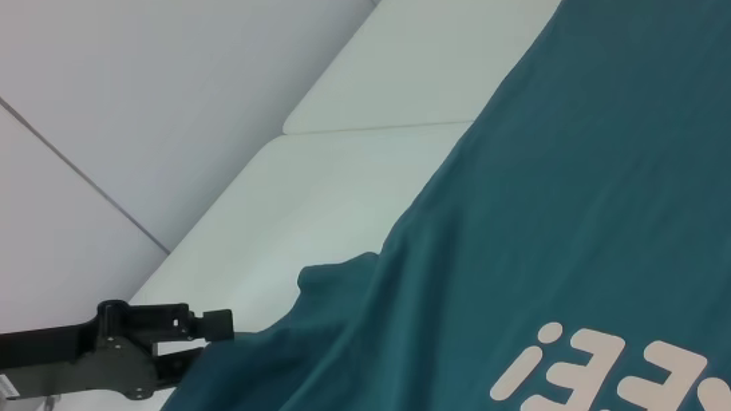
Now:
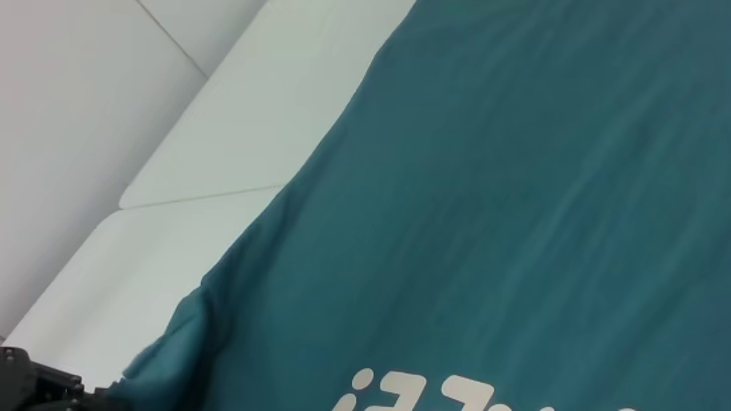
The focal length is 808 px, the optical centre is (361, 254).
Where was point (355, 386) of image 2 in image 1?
[541, 339]
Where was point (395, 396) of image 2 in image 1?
[588, 355]
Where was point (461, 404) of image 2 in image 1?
[667, 373]
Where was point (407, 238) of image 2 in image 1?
[603, 189]
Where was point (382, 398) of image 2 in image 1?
[572, 355]
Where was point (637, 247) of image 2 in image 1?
out of view
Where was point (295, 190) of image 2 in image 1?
[474, 129]
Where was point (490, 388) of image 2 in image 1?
[703, 360]
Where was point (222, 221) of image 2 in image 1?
[392, 155]
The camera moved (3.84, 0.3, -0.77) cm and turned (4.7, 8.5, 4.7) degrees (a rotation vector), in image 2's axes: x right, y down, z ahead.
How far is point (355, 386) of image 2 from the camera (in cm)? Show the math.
Same point in image 1: (541, 339)
Lens distortion: small
Without the rotation = (541, 339) rotated by (-4.7, -8.5, -4.7) degrees = (429, 394)
Disparity in x = 429 - 355 = 74 px
Pixels from centre = 429 - 361 = 68 px
Depth = (focal length × move right - pixels from centre × move ahead) / disparity = (808 × 3.84 - 68 × (-0.77)) / 74 = (3102.72 - (-52.36)) / 74 = 3155.08 / 74 = 42.6 cm
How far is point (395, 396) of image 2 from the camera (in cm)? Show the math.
Same point in image 1: (588, 355)
Lens distortion: small
Without the rotation = (588, 355) rotated by (-4.7, -8.5, -4.7) degrees = (475, 405)
Disparity in x = 475 - 395 = 80 px
Pixels from centre = 475 - 361 = 114 px
Depth = (focal length × move right - pixels from centre × move ahead) / disparity = (808 × 3.84 - 114 × (-0.77)) / 80 = (3102.72 - (-87.78)) / 80 = 3190.5 / 80 = 39.9 cm
